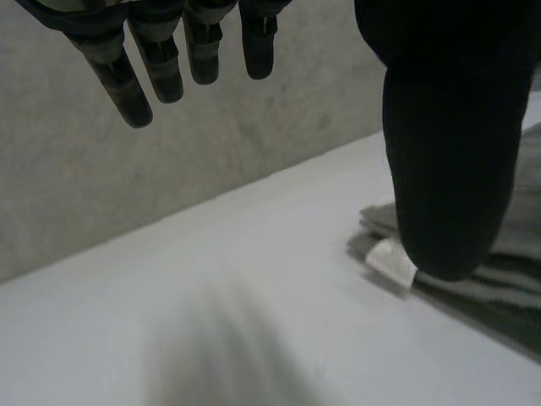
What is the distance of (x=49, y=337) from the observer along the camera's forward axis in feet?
1.412

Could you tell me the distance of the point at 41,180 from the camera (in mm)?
572

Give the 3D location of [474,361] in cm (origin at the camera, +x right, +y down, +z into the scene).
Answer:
(16.1, 12.3, 26.0)

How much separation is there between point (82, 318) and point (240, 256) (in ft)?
0.758

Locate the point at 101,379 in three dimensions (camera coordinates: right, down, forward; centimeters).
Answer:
(-18.5, 18.9, 35.9)

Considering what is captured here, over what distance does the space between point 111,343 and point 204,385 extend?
149 mm

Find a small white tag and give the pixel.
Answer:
(390,258)

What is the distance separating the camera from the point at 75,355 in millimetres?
394

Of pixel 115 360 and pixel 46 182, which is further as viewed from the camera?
pixel 46 182

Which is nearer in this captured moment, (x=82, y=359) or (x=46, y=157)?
(x=82, y=359)

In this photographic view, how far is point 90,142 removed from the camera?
590mm

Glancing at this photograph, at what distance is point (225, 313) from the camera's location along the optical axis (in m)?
0.400

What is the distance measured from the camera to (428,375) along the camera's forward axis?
26.3cm

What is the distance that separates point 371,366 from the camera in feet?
0.936

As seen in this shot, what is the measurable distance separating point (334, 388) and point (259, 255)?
226mm

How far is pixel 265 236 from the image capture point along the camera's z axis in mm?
516

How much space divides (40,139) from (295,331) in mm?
528

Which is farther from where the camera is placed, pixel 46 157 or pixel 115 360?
pixel 46 157
